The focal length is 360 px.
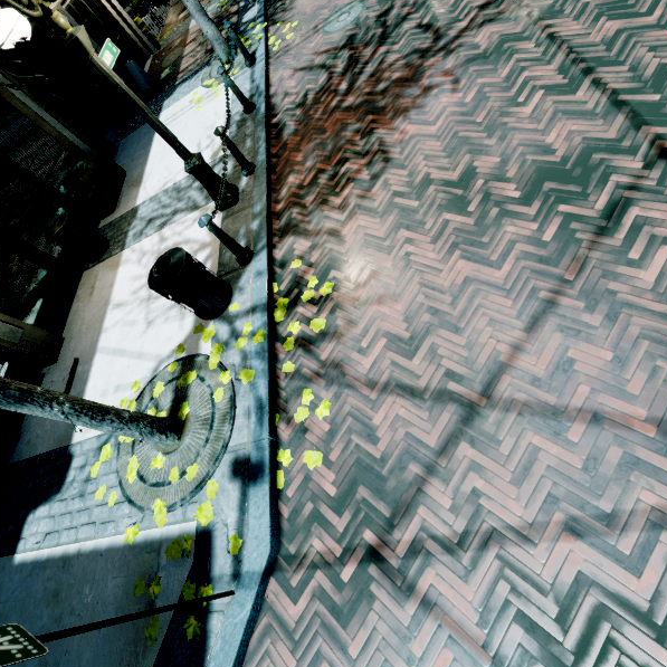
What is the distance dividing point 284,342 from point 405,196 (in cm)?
238

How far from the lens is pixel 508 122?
4180 mm

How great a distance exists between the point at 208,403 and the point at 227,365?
492 mm

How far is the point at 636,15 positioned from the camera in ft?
13.1

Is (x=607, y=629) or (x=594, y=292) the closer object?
(x=607, y=629)

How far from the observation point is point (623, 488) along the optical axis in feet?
7.93

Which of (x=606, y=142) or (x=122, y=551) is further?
(x=122, y=551)

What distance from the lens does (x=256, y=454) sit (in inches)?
146

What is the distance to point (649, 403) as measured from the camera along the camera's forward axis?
2530 mm

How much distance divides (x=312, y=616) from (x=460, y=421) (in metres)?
2.01

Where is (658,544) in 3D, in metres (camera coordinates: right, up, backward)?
(2.04, -1.32, -2.23)

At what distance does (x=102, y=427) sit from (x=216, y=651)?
2.21 m

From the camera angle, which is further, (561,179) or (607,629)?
(561,179)

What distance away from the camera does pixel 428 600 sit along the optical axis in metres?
2.67

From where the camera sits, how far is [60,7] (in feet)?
30.7

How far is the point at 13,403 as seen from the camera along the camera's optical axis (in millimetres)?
2949

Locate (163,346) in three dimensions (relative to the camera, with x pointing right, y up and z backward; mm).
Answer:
(-2425, -185, -5176)

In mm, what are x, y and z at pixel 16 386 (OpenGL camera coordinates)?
(-2565, -421, -2961)

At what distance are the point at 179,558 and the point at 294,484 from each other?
52.4 inches

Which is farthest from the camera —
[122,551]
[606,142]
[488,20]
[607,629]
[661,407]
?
[488,20]

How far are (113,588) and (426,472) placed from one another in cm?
350

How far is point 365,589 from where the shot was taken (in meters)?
2.89

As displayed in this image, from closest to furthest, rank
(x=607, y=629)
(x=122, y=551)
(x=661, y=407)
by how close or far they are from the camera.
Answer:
(x=607, y=629), (x=661, y=407), (x=122, y=551)
